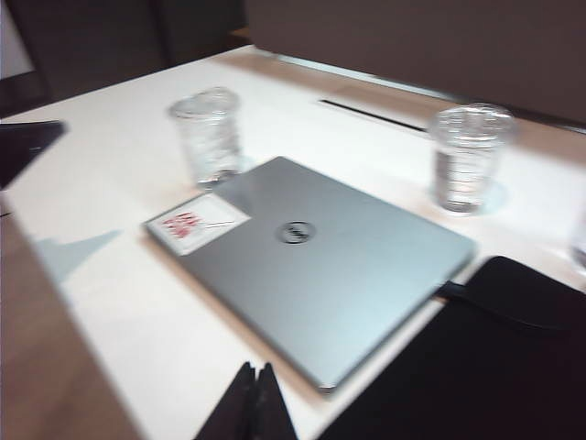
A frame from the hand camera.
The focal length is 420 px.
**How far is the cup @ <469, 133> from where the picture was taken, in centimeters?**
45.2 cm

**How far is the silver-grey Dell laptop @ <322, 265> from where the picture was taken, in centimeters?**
42.7 cm

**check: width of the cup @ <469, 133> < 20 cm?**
Yep

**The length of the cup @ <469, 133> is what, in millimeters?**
126 mm

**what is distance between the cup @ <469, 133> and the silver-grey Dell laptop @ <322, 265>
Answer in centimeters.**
21.4 cm

